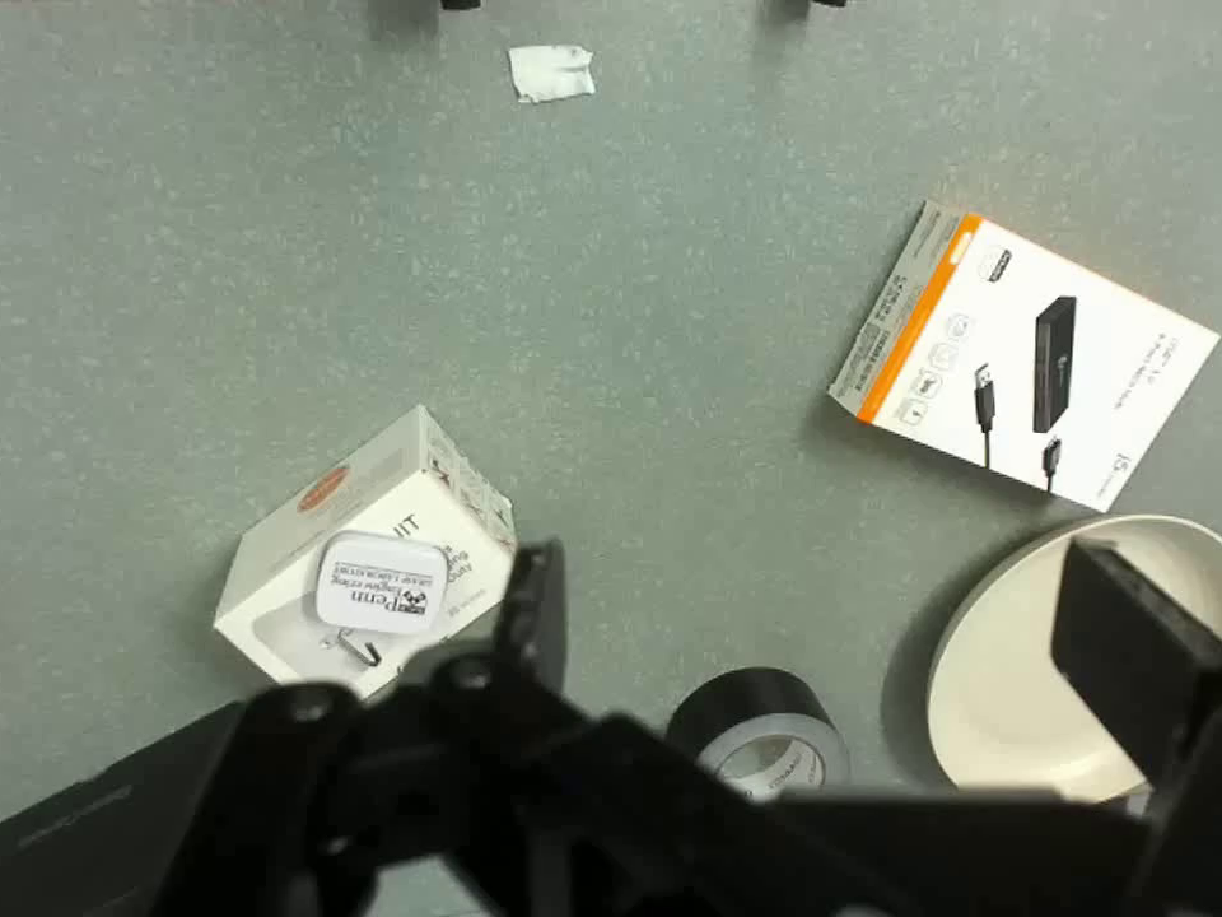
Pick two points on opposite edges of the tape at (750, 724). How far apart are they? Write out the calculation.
True span ≈ 11.3 cm
Edges: (700, 687), (837, 783)
Apparent span = √((837 − 700)² + (783 − 687)²) = 167 px
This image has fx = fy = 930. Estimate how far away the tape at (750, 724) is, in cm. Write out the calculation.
Depth = focal length × true span / apparent span = 930 × 11.3 / 167 = 62.9 cm
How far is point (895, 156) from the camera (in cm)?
52.1
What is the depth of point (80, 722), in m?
0.571
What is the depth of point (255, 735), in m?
0.103
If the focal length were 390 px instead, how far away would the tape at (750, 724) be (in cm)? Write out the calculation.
Depth = focal length × true span / apparent span = 390 × 11.3 / 167 = 26.4 cm
